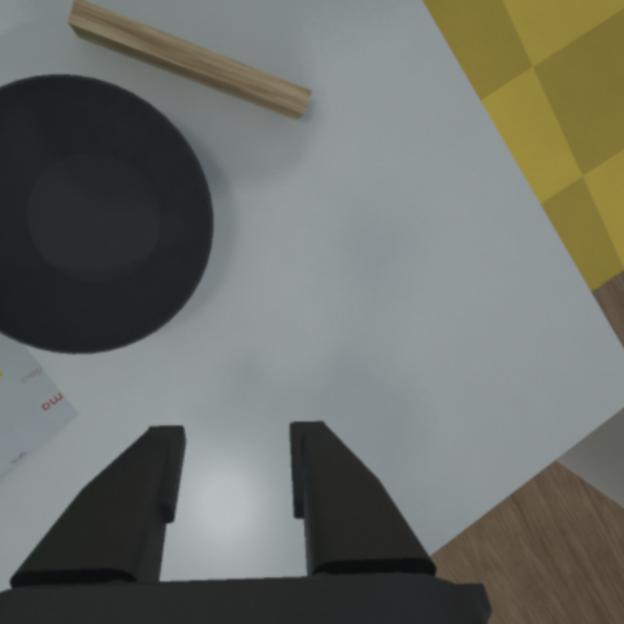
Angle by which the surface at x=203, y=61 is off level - 0 deg
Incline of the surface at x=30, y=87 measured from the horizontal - 82 deg
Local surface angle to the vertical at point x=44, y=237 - 90 deg
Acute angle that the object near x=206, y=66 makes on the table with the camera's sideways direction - 19 deg
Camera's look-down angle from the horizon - 74 deg
